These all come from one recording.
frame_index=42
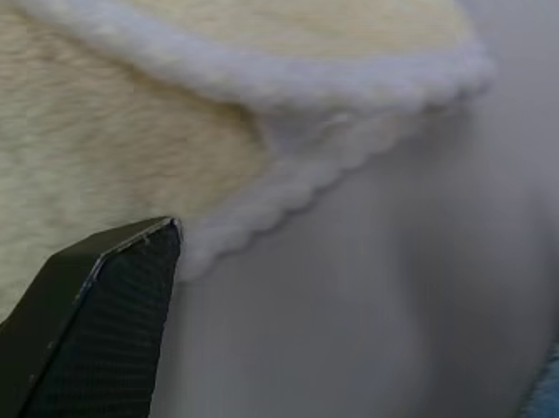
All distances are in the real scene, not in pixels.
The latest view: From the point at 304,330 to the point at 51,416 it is 6 cm.
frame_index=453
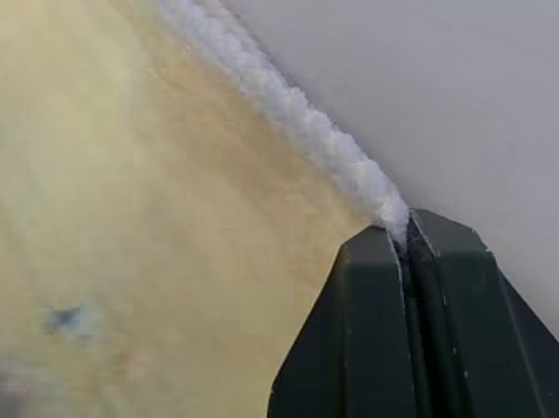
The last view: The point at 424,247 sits 8 cm from the camera.
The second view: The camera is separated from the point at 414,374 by 7 cm.
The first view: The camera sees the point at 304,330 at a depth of 12 cm.
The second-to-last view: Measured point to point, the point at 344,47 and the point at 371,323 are 5 cm apart.
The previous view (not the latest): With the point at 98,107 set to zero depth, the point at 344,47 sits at 3 cm.
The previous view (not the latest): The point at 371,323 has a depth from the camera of 13 cm.
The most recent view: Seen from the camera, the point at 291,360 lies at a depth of 7 cm.
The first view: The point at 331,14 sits 13 cm from the camera.
